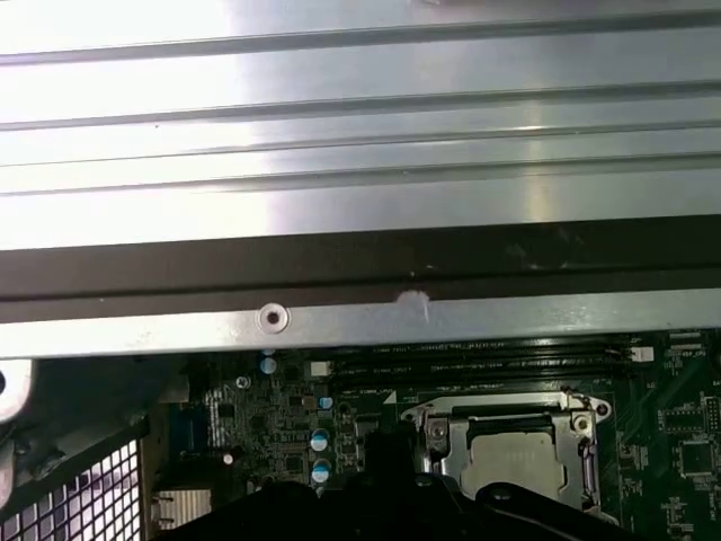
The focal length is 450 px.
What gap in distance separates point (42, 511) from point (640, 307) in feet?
0.544

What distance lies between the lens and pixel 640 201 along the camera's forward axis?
0.816 ft

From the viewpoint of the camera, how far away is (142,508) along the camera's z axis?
0.610ft

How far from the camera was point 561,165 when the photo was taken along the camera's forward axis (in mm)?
250

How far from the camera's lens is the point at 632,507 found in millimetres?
218

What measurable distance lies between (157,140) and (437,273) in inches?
9.01

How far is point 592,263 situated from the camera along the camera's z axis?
7.2 cm

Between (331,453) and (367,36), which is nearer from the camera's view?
(331,453)

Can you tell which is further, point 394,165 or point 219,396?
point 394,165

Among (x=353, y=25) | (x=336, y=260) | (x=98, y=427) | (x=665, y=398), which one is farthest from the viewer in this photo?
(x=353, y=25)

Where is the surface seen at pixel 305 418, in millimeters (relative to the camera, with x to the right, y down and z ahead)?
(-27, 71, 222)

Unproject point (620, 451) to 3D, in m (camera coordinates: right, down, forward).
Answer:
(0.129, 0.087, 0.219)

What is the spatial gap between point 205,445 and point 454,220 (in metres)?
0.178

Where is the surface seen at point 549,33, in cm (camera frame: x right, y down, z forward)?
(10.7, -13.7, 24.8)

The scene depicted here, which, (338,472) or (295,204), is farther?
(295,204)

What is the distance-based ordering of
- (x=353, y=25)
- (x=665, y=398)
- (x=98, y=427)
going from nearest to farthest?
(x=98, y=427), (x=665, y=398), (x=353, y=25)

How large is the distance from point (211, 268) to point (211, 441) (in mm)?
178

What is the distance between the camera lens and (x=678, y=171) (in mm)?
248

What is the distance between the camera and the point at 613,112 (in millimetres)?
246

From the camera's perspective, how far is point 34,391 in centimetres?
7.7

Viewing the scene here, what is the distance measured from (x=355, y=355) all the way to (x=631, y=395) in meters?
0.139

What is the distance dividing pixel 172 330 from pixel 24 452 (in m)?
0.052

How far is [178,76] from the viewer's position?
24.8 cm
